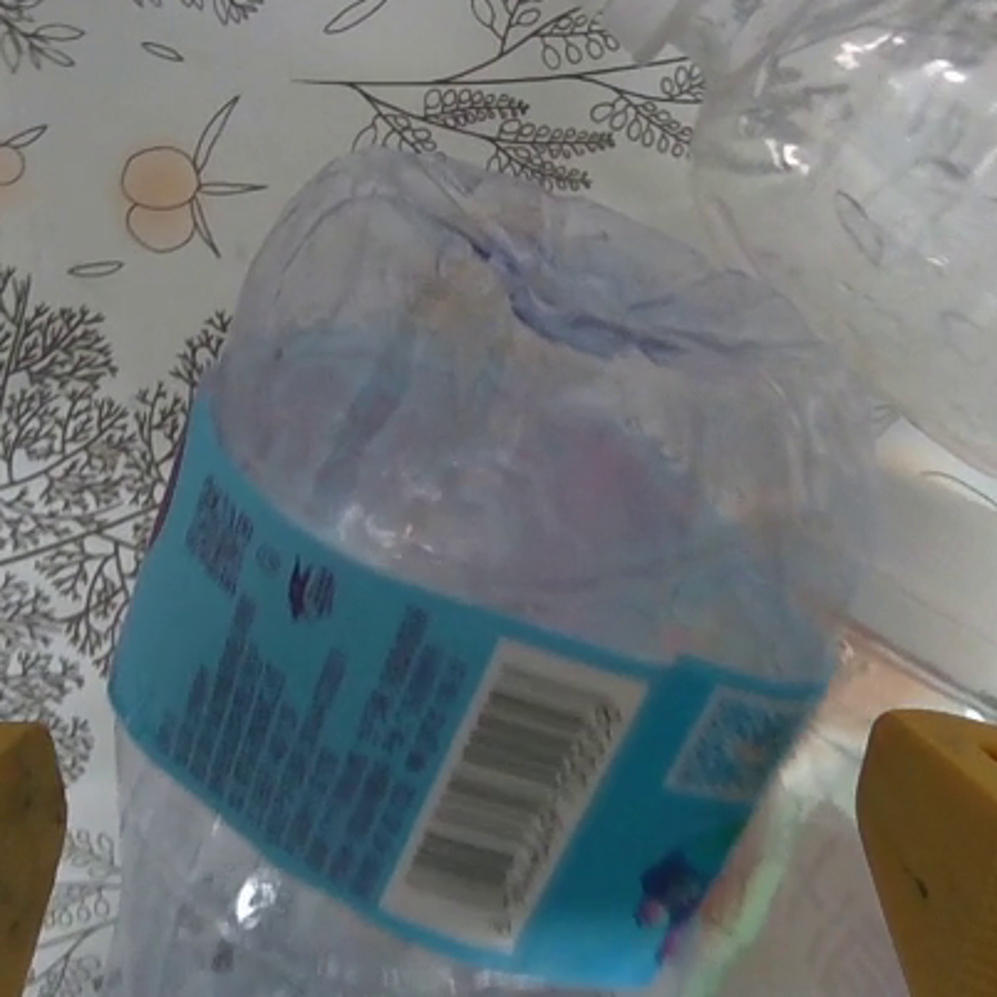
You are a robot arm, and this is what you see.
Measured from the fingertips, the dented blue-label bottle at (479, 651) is 2 centimetres away.
